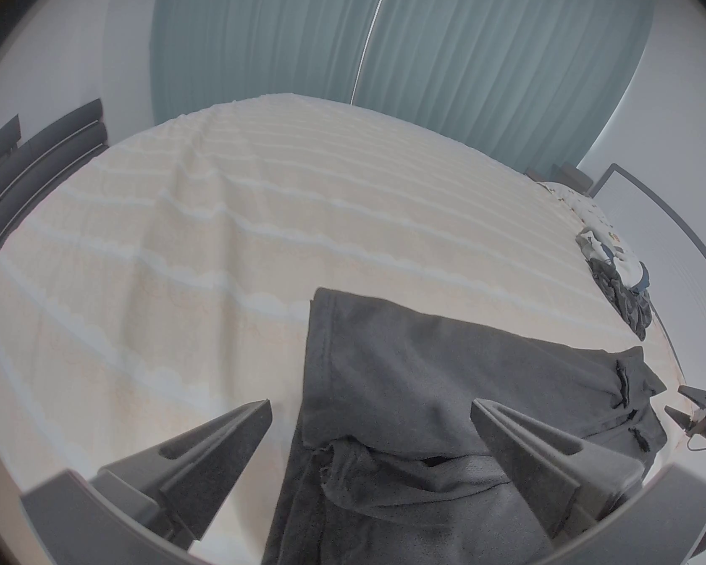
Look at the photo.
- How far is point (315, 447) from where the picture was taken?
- Maybe 8.8 centimeters.
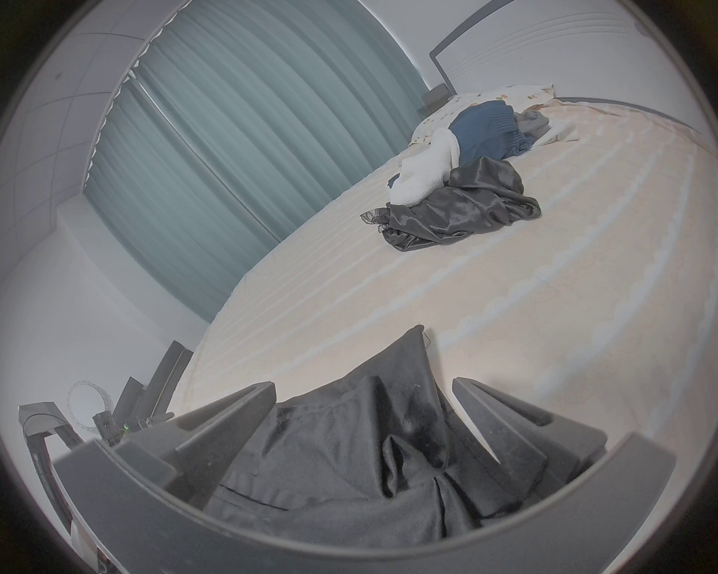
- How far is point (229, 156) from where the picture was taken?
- Maybe 115.6 centimeters.
